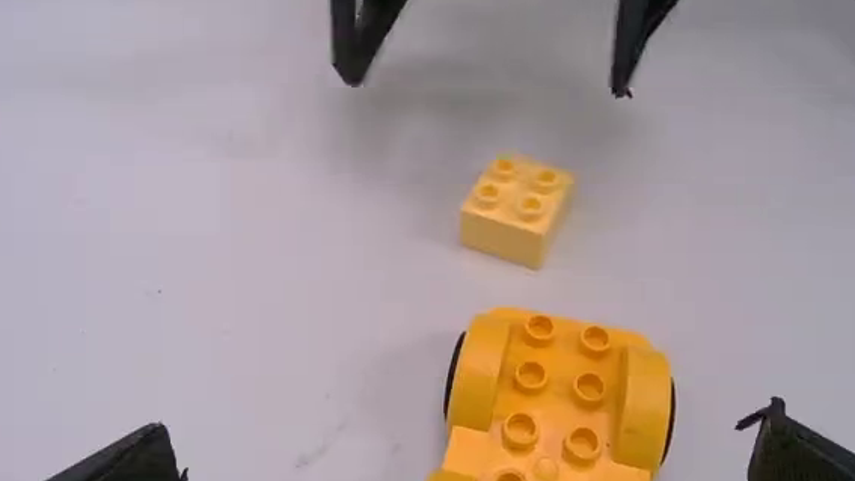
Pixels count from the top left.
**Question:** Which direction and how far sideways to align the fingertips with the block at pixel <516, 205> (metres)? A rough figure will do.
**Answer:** right: 0.02

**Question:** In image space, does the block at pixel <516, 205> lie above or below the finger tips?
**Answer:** above

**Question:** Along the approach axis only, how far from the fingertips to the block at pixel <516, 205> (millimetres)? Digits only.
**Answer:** 127

